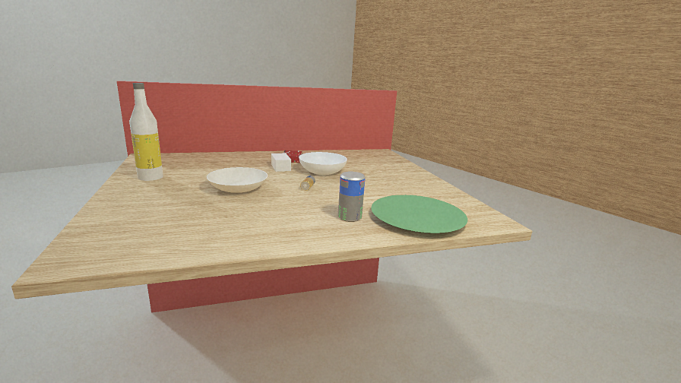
Is the gap between the camera and the plate at [419, 213] smaller than 1400 millimetres?
A: No
B: Yes
Answer:
B
What's the distance to the can at [351, 196] from the camera position?
A: 926 millimetres
B: 1745 millimetres
Answer:
A
From the camera, how far is the block at [280, 162]?
A: 140 millimetres
B: 1330 millimetres
C: 628 millimetres
D: 297 millimetres
Answer:
B
Okay, the bowl at [237, 178] versus the point at [416, 276]: which one's closer to the camera?
A: the point at [416, 276]
B: the bowl at [237, 178]
Answer:
B
